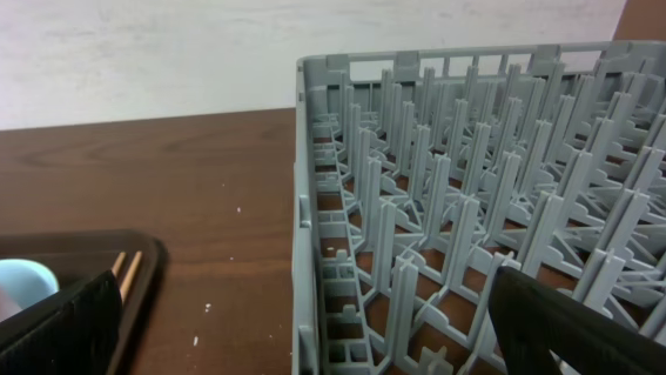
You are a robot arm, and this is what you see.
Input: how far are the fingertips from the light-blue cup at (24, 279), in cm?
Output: 27 centimeters in a straight line.
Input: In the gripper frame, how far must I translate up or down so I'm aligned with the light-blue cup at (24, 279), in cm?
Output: Shift 12 centimeters down.
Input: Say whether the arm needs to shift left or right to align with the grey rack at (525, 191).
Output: I'd say right.
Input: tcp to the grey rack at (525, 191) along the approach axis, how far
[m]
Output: Approx. 0.25 meters.
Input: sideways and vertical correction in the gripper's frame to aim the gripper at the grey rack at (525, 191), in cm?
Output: Go 22 centimeters right and 11 centimeters down.
